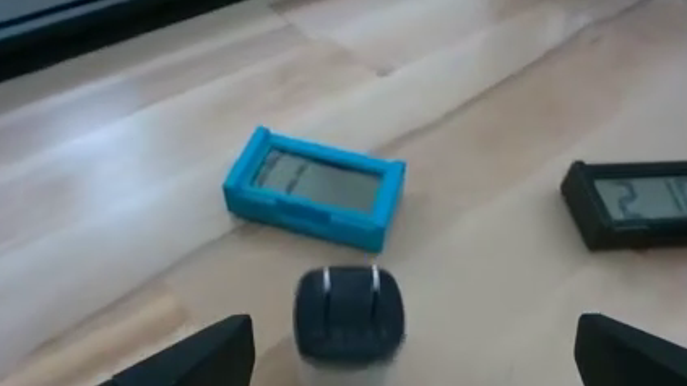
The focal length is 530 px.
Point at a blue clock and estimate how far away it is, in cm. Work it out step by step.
Position in the image: (314, 188)
Opposite edges: (233, 168), (395, 208)
Span in the image = √((395 − 233)² + (208 − 168)²) = 167 px
Real span ≈ 6.1 cm
Depth = focal length × real span ÷ span in the image = 530 × 6.1 ÷ 167 = 19.4 cm
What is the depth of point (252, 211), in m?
0.196
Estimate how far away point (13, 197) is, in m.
0.202
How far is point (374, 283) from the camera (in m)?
0.146
